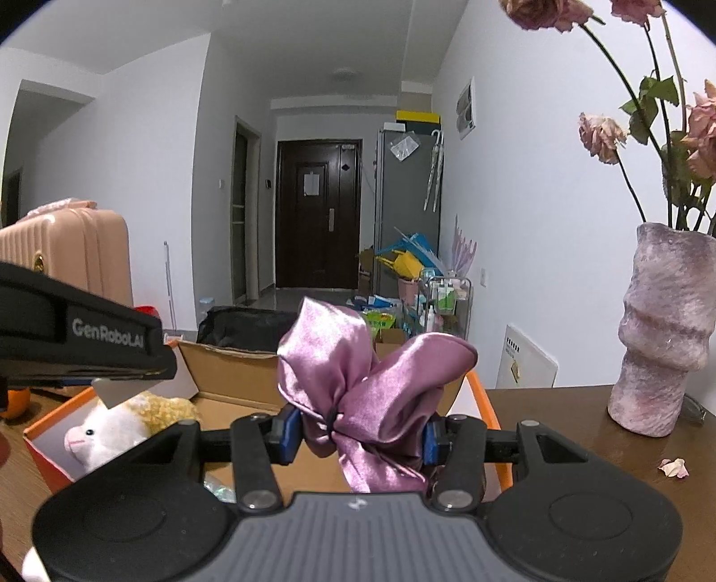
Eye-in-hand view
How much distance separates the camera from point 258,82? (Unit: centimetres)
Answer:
~308.0 cm.
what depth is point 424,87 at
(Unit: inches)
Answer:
~112.1 in.
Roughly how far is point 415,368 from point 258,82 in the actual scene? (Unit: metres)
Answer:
~4.322 m.
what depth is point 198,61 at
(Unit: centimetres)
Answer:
~187.7 cm.
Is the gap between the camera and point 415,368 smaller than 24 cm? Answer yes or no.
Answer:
Yes.
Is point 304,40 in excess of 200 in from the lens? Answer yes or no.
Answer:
No.
